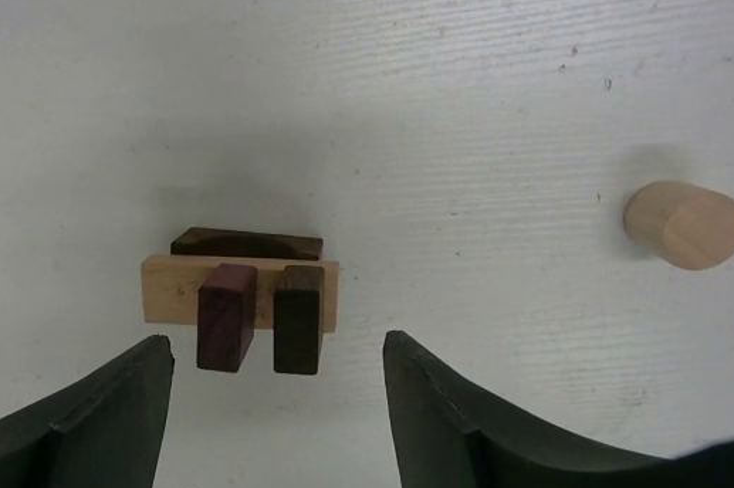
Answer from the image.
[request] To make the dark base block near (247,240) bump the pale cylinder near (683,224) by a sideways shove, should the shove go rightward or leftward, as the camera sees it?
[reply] Rightward.
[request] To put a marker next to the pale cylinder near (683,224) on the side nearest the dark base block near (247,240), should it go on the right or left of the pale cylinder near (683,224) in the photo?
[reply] Left.
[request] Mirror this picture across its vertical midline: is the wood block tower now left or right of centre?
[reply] Right.
